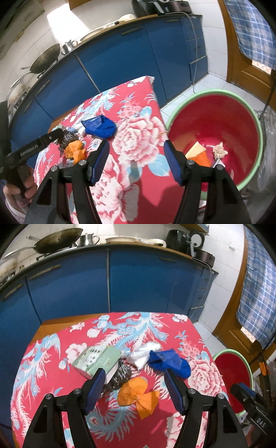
Tell me the distance from the viewpoint to the blue bag located at (100,128). [inches] A rough figure will do. Leave out the unit.

9

Quick one: depth of the crumpled tissue located at (219,152) (inches)? A rough figure will do. Leave out the unit.

11

Check the photo: how much farther is the surface at (211,76) than the surface at (178,39) (inches)? A rough figure will do. Leave out the unit.

14

Which one is more in the foreground, the orange scrap located at (201,158) or the surface at (139,39)?

orange scrap located at (201,158)

How much more distant than the surface at (173,122) is the surface at (184,140) (inches)? A rough figure will do. Leave out the unit.

4

How far away from the viewer does the yellow card located at (195,149) sit (inches)? A rough figure will do. Leave out the unit.

14

please estimate depth for the surface at (115,26)
[inches] A rough figure will do. Leave out the unit.

18

Estimate the camera's range to the surface at (74,132). [inches] A rough figure will do. Leave out the unit.

12

